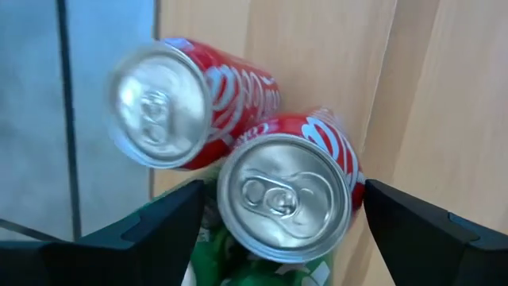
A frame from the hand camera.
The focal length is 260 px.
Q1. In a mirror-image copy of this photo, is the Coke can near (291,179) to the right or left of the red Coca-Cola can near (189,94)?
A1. Left.

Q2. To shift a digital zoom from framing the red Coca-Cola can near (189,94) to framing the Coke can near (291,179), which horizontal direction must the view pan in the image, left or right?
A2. Right.

